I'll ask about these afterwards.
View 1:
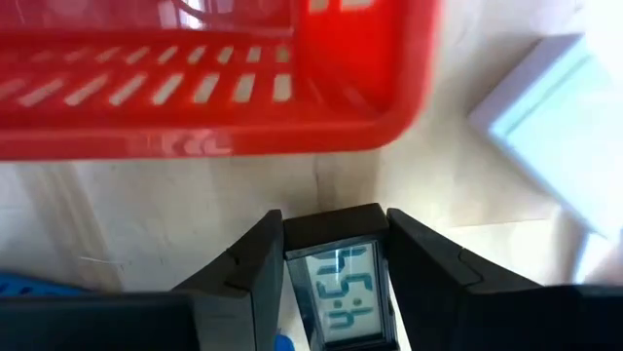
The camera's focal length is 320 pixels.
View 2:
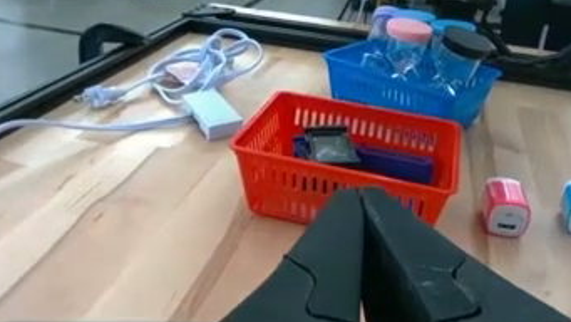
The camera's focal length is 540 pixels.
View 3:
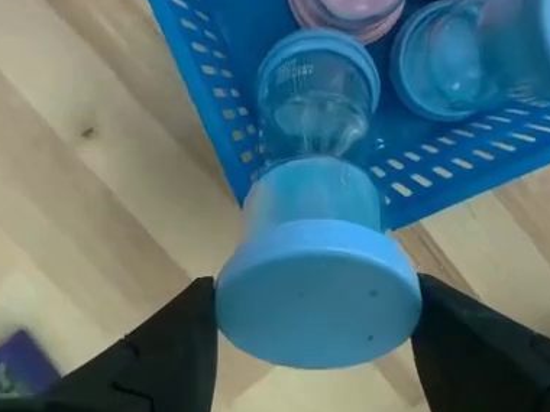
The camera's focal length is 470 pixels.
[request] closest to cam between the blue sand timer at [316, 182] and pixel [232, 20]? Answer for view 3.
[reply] The blue sand timer at [316, 182] is closer.
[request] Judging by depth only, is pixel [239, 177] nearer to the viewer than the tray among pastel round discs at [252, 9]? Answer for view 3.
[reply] Yep
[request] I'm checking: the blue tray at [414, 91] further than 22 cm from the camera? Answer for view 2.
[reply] Yep
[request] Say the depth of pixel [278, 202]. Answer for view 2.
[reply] It's 38.6 cm away.
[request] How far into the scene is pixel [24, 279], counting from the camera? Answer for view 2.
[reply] Pixel [24, 279] sits about 33.2 cm away.
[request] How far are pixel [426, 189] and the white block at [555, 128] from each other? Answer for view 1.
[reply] Best guess: 4.4 cm.
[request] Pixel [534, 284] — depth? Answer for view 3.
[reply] 20.1 cm or so.
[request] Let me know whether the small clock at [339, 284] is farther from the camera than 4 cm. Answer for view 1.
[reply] Yep
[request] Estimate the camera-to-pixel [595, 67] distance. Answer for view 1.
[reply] Close to 8.9 cm.
